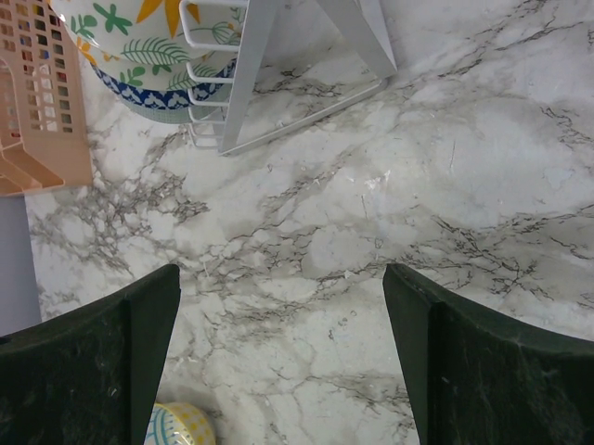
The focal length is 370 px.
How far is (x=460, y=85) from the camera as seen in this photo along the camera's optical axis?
0.268 metres

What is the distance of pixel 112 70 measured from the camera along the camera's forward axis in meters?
0.240

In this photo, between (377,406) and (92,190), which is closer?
(377,406)

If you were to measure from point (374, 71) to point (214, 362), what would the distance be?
38.3 centimetres

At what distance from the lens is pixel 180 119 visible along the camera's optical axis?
316 millimetres

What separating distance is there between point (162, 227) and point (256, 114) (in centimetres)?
21.4

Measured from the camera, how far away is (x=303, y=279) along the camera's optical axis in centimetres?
36.9

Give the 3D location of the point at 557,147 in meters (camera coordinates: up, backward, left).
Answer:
(0.051, -0.240, -0.172)

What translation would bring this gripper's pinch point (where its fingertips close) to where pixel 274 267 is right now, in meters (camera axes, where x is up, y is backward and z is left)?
(-0.028, -0.239, 0.019)

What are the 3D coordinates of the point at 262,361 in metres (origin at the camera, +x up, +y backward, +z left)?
(-0.155, -0.413, 0.041)

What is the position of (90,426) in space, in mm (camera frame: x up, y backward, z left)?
(-46, -82, 47)

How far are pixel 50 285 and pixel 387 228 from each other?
70.7 cm

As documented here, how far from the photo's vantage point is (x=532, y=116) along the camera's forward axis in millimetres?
246

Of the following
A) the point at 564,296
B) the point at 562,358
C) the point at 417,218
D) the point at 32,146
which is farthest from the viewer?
the point at 32,146

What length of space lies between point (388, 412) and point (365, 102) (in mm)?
278

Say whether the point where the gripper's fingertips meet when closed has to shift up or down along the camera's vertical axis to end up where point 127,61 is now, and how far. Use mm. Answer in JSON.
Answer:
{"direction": "up", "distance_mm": 122}

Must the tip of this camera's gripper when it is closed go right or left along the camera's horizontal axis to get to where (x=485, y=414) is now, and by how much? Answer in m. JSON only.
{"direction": "right", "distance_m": 0.045}

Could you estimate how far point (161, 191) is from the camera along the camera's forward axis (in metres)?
0.482

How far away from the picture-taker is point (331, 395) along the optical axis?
14.37 inches

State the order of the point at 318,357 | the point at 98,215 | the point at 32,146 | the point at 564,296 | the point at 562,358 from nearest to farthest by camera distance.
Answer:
the point at 562,358
the point at 564,296
the point at 318,357
the point at 32,146
the point at 98,215

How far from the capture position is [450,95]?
0.273 meters

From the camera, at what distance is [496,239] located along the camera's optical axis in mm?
266

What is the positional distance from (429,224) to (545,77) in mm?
126

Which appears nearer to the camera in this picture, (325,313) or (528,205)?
(528,205)

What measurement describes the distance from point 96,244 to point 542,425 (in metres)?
0.654

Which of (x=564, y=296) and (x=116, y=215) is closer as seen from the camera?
(x=564, y=296)

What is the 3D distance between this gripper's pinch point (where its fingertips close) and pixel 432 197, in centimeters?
18.4
